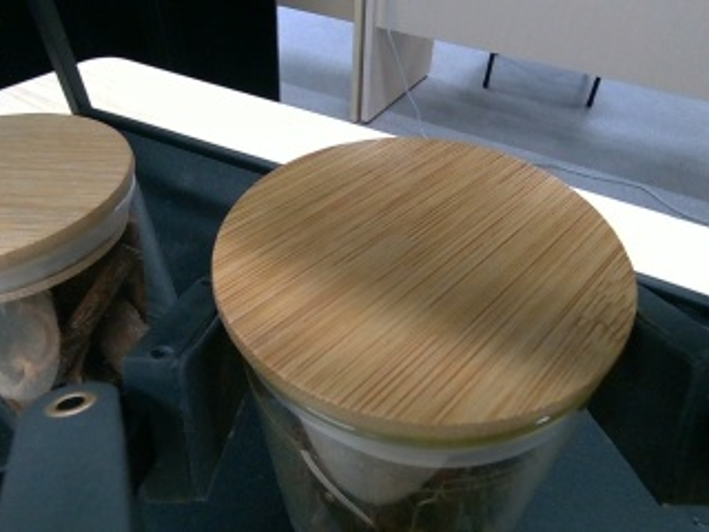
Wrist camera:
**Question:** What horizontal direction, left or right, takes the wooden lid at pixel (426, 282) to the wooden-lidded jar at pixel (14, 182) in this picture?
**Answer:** Left

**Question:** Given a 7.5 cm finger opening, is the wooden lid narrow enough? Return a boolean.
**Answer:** True

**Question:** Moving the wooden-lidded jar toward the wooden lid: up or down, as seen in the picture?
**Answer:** Down

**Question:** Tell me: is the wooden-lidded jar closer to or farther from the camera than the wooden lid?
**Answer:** Farther

